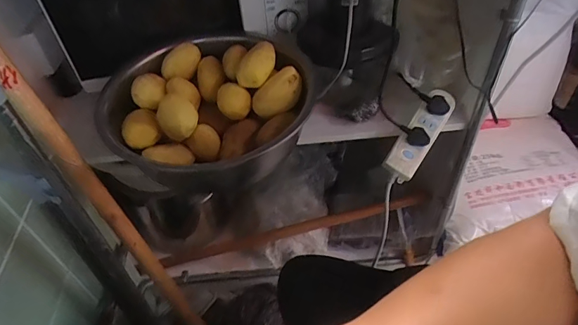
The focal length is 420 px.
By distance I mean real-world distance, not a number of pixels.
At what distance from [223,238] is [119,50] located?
56.0cm

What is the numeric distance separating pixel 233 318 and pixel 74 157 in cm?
67.6

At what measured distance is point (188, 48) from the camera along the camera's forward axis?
0.800 m

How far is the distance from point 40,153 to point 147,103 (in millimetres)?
276

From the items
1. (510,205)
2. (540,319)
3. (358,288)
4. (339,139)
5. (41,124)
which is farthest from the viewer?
(510,205)

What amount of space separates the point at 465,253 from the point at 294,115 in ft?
1.477

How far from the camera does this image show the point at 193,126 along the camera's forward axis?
2.155 ft

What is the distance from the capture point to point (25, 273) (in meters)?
0.632

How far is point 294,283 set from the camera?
0.678 m

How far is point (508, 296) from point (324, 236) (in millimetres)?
829

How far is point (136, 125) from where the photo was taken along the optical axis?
670 mm

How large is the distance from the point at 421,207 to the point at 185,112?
69.9cm

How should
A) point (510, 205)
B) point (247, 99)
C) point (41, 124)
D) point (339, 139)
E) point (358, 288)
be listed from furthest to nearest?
point (510, 205), point (339, 139), point (247, 99), point (358, 288), point (41, 124)

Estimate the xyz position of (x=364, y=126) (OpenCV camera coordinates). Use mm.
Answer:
(144, -69, 793)

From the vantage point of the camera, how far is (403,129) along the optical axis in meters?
0.751

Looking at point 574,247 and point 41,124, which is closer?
point 574,247

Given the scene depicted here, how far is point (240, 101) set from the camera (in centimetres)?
71.5

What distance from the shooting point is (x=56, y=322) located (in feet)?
2.308

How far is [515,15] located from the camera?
61.0cm

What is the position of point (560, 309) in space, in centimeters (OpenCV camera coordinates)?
(18.4, 9.9, 28.2)

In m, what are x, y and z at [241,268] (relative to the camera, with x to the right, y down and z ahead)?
(-0.132, 0.294, 1.158)

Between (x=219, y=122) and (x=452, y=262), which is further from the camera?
(x=219, y=122)
